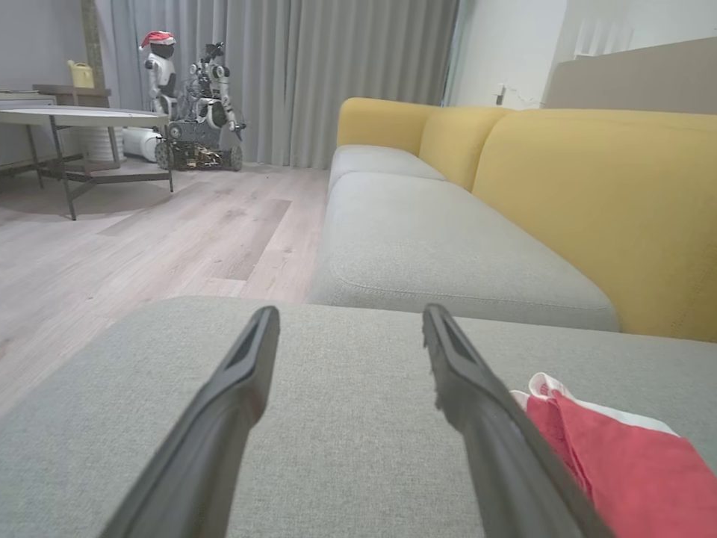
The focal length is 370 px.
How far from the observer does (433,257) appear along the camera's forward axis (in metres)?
0.702

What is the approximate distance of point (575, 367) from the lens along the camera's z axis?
38.5 centimetres

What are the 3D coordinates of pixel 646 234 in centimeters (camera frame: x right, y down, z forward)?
(53.6, -6.5, 68.4)

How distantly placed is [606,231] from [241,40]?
3502 millimetres

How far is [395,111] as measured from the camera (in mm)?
2719

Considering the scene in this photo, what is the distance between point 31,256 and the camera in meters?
1.262

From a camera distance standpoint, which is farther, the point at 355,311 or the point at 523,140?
the point at 523,140

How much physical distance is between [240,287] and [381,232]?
65.4 centimetres

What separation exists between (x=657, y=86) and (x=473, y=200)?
0.609 meters

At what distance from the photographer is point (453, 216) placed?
998 mm

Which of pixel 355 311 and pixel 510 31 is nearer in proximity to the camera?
pixel 355 311

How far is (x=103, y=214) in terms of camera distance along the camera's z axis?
1.764m

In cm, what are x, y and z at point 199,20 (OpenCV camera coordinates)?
(-138.5, -216.1, 315.8)

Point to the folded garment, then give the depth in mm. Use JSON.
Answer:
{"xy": [625, 466], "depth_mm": 214}

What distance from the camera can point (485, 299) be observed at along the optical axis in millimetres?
628

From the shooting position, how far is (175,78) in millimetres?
3127

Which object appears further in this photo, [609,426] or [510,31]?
[510,31]

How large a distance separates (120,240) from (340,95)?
8.616ft

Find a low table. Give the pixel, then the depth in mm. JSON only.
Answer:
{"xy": [72, 119], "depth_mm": 1556}
